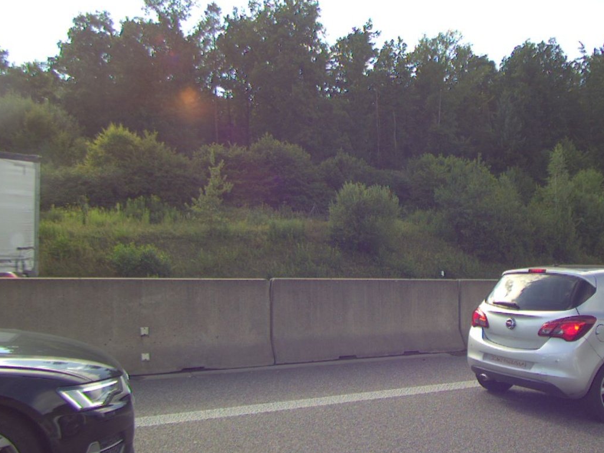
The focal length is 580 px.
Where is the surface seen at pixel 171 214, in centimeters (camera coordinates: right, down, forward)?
(-779, -62, 3565)

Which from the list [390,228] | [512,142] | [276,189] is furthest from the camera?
[512,142]

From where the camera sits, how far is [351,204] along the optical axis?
34.5 metres

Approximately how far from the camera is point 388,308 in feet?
30.4

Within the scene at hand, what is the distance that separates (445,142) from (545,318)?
64.6 m

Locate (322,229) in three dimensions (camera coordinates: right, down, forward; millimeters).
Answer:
(1304, 194, 35780)

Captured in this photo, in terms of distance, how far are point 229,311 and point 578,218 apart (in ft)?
142

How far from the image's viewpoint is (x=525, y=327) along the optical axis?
566 centimetres

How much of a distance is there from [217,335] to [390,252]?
27.9 m

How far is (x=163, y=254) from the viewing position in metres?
28.5

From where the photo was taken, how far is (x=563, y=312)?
539 cm

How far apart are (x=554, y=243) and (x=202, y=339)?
4104 cm

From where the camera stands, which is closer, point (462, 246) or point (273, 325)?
point (273, 325)

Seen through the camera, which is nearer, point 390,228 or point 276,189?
point 390,228

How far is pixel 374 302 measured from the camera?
9135 mm

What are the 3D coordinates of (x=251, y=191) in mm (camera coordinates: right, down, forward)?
(-3629, -2401, 42779)

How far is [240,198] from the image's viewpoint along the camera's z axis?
136ft

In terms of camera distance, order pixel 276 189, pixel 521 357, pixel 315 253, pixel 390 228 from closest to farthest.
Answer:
pixel 521 357 → pixel 315 253 → pixel 390 228 → pixel 276 189

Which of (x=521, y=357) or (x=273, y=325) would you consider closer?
(x=521, y=357)

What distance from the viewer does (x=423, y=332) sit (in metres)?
9.42

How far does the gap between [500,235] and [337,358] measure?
113 feet

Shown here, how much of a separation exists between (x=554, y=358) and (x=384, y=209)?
3016 centimetres

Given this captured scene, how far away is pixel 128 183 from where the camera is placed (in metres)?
37.9
